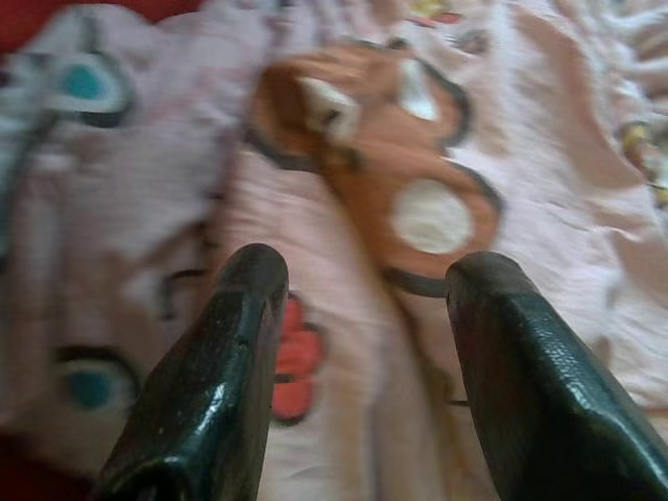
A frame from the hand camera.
How much farther off is the point at x=409, y=30 than the point at x=137, y=372?
=> The depth gap between the point at x=137, y=372 and the farther point at x=409, y=30 is 2.1 inches.
Tell which is farther away: the point at x=102, y=185 or the point at x=635, y=30.
=> Of the point at x=102, y=185 and the point at x=635, y=30, the camera is farther from the point at x=635, y=30.
Any idea how far the point at x=635, y=30 is from the point at x=401, y=242?
=> In the real scene, the point at x=635, y=30 and the point at x=401, y=242 are separated by 13.9 inches, point to point.
From where this photo was taken, how far away is the point at x=276, y=235?
=> Relative to the camera, the point at x=276, y=235 sits at a depth of 8.7 inches.
